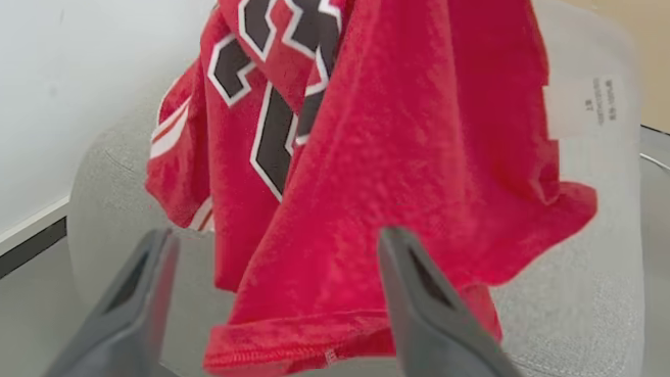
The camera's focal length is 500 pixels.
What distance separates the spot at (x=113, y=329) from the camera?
Approx. 0.076 m
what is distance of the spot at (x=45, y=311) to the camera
Approx. 0.676 m
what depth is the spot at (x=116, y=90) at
Approx. 0.771 m
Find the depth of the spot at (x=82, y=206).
Approx. 0.490 m
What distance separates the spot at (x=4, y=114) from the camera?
Approx. 0.602 m
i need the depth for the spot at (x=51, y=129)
Approx. 0.681 m
